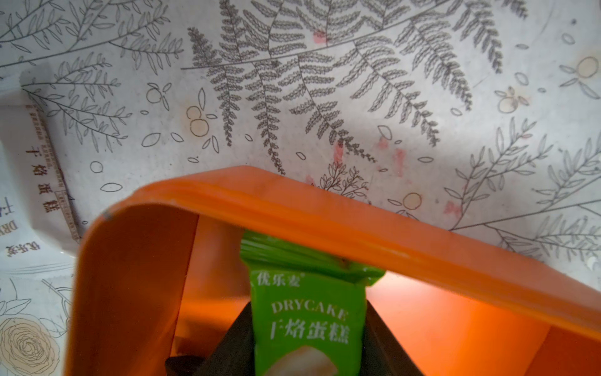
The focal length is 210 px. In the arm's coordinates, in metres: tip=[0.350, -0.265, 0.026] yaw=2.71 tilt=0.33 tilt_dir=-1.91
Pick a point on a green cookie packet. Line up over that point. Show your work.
Green cookie packet: pixel (309, 325)
Spot straight below the gripper: (304, 308)
Offset right in the picture ≈ 0.003 m
Offset up in the picture ≈ 0.012 m (measured in the arm's xy plane; from this camera angle, the point appears below the landing spot)
Picture right, in the arm's axes = (cos(yaw), sin(yaw)) = (cos(2.71), sin(2.71)) = (-0.908, 0.418)
Picture up, in the arm's axes = (-sin(yaw), cos(yaw)) = (-0.418, -0.908)
Move = offset right × picture right + offset up × picture up = 0.003 × (-0.908, 0.418) + 0.012 × (-0.418, -0.908) = (-0.008, -0.010) m
Goal = tip + move = (0.350, -0.265) + (-0.008, -0.010) = (0.342, -0.275) m
Length of the move = √((-0.008)² + (-0.010)²) = 0.013 m
Lined up already (within 0.02 m)? 0.013 < 0.02, so yes
